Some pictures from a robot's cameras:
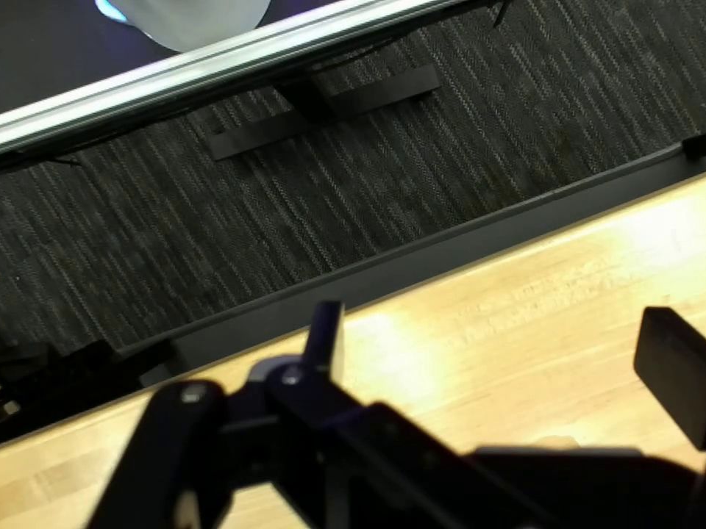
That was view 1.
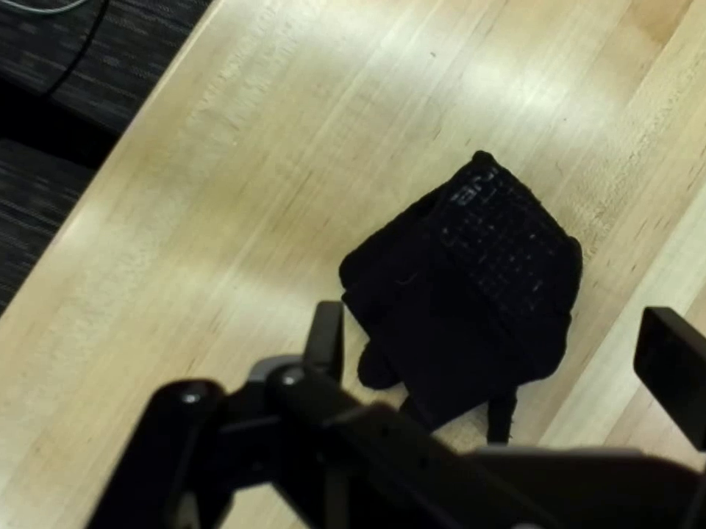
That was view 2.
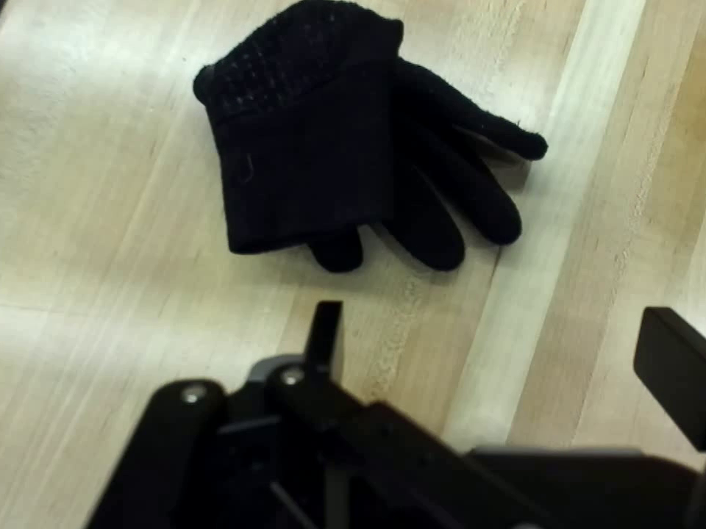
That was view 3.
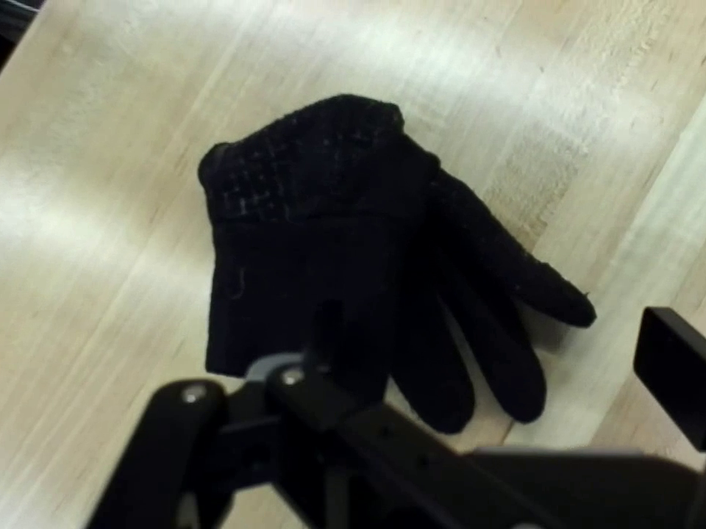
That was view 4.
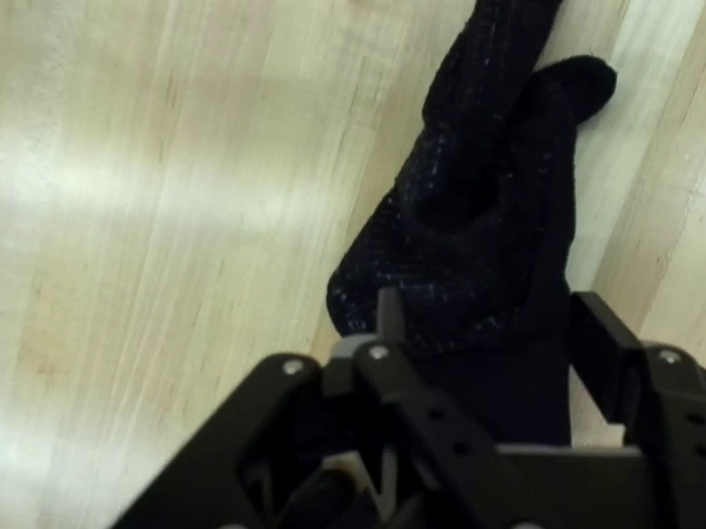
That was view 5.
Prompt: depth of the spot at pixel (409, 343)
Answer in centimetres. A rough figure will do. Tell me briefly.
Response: Close to 20 centimetres.

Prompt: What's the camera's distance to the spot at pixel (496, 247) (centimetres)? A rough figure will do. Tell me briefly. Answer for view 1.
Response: Roughly 128 centimetres.

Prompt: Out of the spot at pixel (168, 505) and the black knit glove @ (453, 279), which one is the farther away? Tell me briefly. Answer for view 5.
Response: It's the black knit glove @ (453, 279).

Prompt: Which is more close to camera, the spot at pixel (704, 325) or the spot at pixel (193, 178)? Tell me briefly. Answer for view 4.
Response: The spot at pixel (704, 325), by the look of it.

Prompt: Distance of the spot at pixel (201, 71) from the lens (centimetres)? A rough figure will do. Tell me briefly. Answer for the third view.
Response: Close to 23 centimetres.

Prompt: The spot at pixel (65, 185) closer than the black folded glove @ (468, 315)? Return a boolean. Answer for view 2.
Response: False

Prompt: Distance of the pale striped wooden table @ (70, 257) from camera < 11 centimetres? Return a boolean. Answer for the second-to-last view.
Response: False

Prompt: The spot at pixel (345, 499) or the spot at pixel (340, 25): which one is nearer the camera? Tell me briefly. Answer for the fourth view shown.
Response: The spot at pixel (345, 499).

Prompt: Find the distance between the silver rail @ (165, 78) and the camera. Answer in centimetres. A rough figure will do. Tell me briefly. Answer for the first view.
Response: Its depth is about 49 centimetres.

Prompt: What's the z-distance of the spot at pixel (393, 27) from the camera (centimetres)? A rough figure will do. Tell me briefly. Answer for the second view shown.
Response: 28 centimetres.

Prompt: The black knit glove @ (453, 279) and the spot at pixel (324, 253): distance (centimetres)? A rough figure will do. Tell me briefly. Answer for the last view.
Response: Roughly 7 centimetres in a straight line.

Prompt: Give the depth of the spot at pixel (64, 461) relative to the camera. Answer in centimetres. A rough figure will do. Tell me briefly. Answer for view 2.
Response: Roughly 28 centimetres.

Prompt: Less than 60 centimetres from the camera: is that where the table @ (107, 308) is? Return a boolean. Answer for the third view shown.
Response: True

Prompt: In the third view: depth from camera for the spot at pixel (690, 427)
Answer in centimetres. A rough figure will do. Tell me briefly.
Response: 13 centimetres or so.

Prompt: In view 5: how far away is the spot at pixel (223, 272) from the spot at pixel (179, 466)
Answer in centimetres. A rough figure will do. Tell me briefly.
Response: About 16 centimetres, straight-line.

